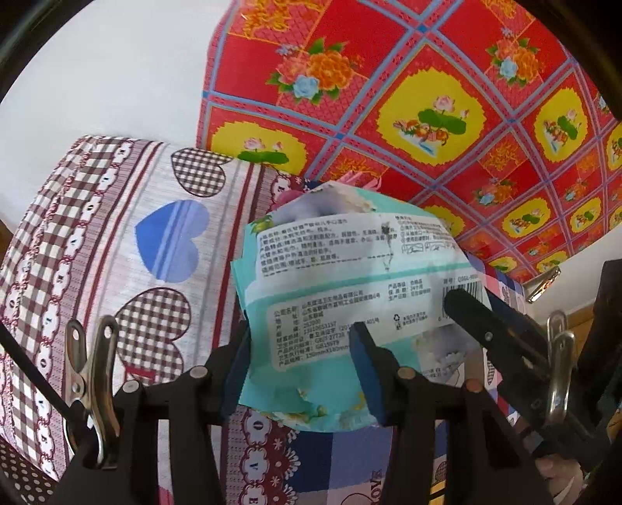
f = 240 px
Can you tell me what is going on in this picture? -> Black gripper jaws are held over a crumpled teal-and-white plastic packet that lies on patterned fabrics, one with hearts and one in bright red and yellow.
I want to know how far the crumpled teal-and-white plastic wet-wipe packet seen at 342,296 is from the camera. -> 5.2 inches.
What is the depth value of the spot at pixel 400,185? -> 11.1 inches.
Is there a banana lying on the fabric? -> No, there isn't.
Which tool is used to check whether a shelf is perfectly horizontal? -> A spirit level
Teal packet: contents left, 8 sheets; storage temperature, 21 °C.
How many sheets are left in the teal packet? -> 8 sheets
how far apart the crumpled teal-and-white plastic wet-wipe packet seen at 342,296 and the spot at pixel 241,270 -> 2.3 inches.
